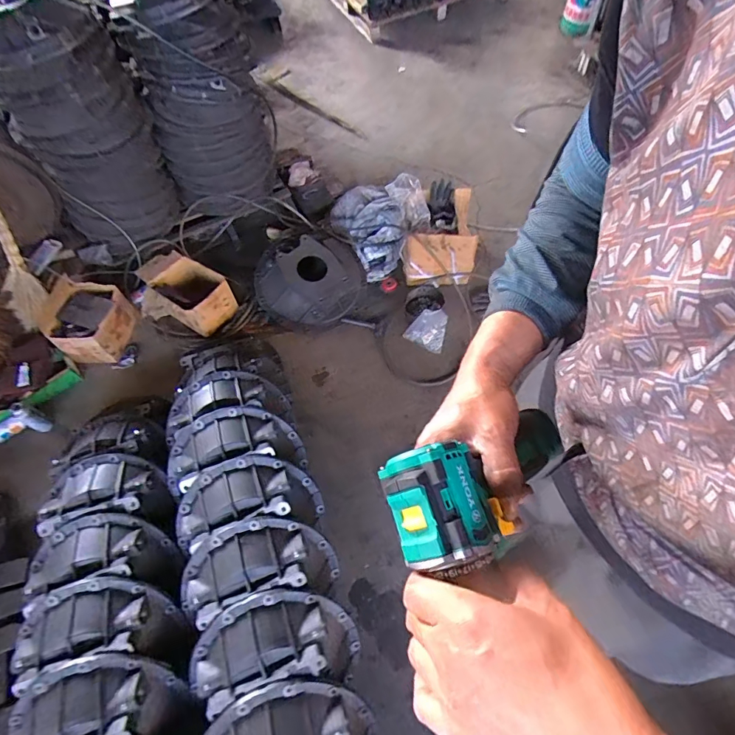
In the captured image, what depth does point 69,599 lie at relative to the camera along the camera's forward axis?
98.8cm

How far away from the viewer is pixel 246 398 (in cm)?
128.2

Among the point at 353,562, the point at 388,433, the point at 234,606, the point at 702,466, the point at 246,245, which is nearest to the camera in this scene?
the point at 702,466

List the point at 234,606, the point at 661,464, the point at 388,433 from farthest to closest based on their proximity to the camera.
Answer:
1. the point at 388,433
2. the point at 234,606
3. the point at 661,464

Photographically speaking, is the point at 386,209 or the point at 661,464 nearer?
the point at 661,464

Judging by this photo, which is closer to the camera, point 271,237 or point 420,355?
point 420,355

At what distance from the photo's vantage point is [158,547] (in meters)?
1.113

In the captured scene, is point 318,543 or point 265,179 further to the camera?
point 265,179

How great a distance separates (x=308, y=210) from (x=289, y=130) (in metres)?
0.720

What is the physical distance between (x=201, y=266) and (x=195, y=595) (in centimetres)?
118.7

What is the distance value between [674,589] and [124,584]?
1.102 metres

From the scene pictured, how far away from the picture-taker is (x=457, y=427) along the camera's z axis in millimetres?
342

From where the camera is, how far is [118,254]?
69.92 inches

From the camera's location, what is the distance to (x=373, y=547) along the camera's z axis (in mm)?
1279

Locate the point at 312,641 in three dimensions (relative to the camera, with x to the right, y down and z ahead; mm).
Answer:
(-120, 596, 946)

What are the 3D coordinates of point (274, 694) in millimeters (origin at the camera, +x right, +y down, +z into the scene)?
(-190, 666, 888)

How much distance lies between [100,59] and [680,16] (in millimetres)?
1798

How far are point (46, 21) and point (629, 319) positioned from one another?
160.8 centimetres

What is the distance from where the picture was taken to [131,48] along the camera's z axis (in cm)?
149.3

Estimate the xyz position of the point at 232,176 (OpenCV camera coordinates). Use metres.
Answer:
(-0.565, -0.799, 1.817)

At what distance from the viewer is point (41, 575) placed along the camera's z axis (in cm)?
105.9

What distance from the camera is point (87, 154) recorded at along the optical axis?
57.88 inches

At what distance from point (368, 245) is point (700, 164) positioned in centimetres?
165.9
